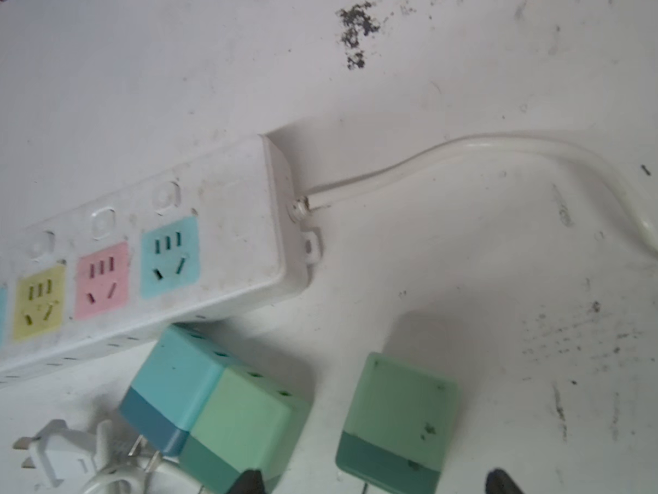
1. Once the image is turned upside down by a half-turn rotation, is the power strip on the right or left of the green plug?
Right
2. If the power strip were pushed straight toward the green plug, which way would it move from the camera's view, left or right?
Right
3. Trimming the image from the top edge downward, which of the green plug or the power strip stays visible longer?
The green plug
